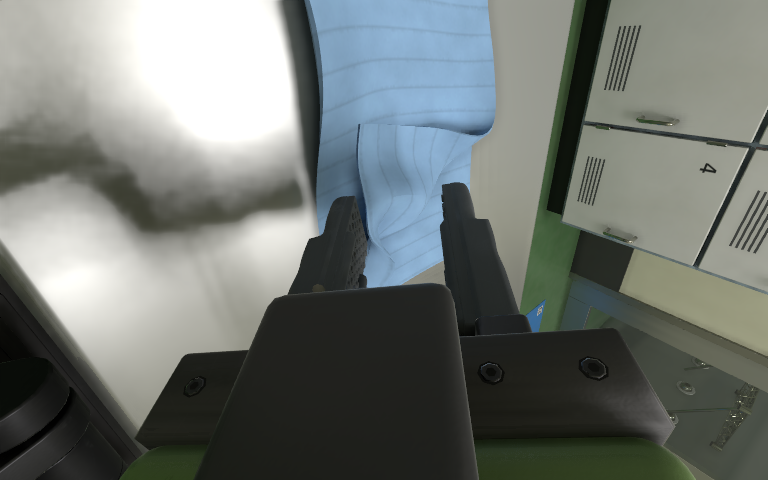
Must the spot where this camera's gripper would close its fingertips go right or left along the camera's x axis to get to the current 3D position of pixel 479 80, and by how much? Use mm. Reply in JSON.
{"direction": "right", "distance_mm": 51}

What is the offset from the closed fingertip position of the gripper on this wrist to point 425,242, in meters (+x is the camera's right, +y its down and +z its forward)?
(0.022, 0.013, 0.096)

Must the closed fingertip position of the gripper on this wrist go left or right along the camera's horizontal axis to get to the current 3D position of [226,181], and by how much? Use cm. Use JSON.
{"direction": "left", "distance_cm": 7.7}

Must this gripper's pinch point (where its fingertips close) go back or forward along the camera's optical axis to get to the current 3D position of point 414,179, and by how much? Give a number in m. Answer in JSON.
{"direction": "forward", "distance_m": 0.046}

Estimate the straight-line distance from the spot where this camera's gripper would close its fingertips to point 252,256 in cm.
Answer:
7.8

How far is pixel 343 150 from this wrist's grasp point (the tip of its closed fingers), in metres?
0.046

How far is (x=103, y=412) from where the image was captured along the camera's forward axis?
36.1cm

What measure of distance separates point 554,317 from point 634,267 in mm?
525

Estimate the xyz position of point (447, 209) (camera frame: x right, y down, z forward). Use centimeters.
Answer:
(2.4, -1.1, 13.0)

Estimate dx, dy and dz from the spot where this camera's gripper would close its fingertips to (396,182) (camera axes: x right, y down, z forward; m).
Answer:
(-0.001, -0.021, 0.036)

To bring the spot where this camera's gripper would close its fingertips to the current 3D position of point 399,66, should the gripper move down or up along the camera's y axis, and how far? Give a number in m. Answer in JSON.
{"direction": "up", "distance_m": 0.080}

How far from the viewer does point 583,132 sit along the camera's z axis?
111.8 cm

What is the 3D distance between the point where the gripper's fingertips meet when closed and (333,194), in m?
0.045

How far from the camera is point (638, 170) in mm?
1037

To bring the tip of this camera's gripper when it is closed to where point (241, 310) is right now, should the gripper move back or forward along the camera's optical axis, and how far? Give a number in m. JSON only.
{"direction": "forward", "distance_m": 0.024}

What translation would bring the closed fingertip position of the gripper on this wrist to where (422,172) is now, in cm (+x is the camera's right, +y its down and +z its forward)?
(1.5, -3.0, 5.5)

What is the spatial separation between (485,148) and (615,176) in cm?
106.4

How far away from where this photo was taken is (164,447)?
66mm

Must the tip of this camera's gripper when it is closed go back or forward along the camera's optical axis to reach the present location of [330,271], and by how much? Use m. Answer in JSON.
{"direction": "back", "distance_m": 0.045}

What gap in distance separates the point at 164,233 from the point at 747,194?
1237mm
